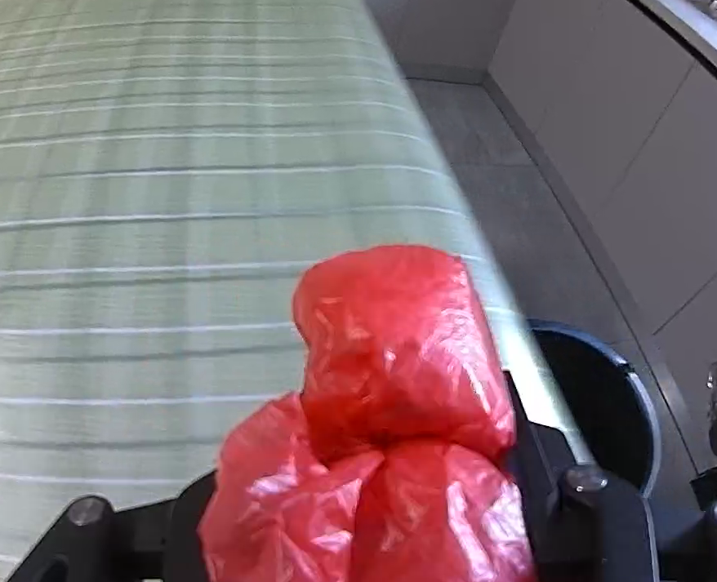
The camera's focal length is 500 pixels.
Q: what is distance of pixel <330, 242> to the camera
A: 25.0 centimeters.
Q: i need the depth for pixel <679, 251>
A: 113.3 centimeters.
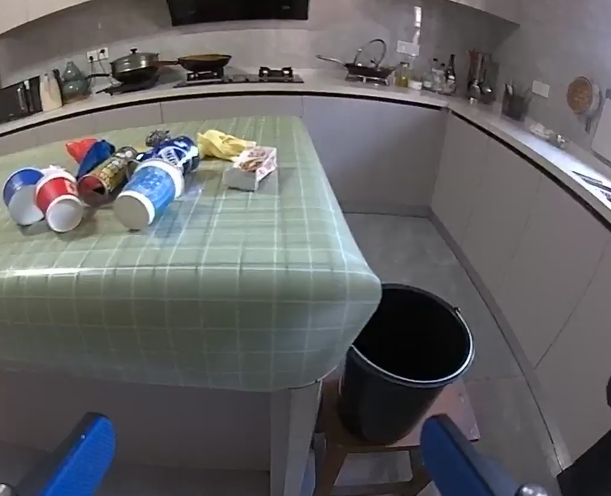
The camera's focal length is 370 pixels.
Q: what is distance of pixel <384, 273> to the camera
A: 181.2 centimeters.
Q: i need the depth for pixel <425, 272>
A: 184.9 centimeters.
